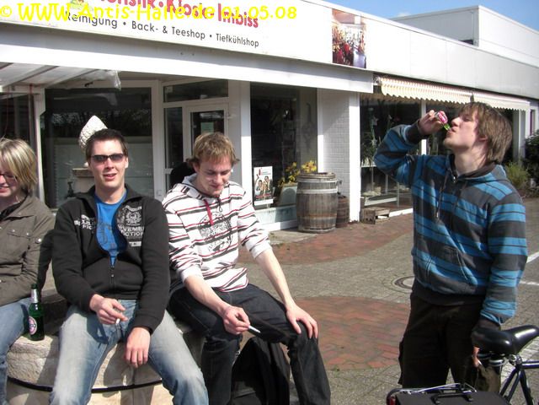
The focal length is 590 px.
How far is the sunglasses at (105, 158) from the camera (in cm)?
247.5
